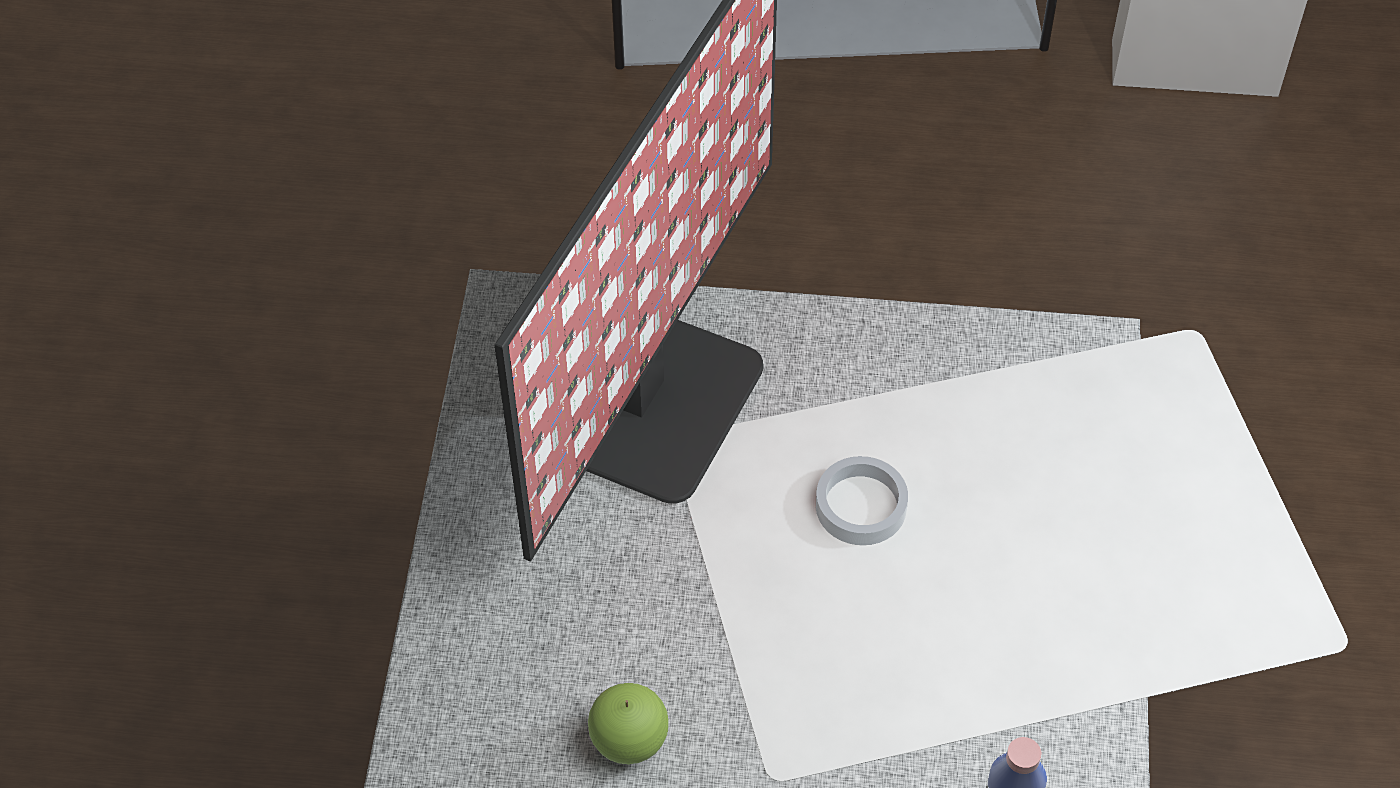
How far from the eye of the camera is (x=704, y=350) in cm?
242.0

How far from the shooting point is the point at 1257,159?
12.056 feet

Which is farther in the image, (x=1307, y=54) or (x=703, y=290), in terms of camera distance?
(x=1307, y=54)

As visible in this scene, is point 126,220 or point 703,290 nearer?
point 703,290

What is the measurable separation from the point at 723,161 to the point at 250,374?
1380 millimetres

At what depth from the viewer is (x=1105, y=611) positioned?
88.12 inches

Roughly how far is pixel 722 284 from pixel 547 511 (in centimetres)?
142.4

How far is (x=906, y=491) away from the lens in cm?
229.5

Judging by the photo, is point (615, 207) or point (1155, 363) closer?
point (615, 207)

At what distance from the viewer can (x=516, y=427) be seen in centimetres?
197.5

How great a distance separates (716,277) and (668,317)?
1251 mm

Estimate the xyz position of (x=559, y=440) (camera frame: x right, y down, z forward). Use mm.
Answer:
(-134, 44, 2101)

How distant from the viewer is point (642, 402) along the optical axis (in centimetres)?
235.1

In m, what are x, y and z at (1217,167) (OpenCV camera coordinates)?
(0.863, -0.378, 3.665)

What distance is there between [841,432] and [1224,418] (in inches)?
16.33

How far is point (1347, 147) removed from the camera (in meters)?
3.69

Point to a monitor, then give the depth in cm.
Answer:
[641,291], 217.3 cm

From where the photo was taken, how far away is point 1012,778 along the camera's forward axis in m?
1.98
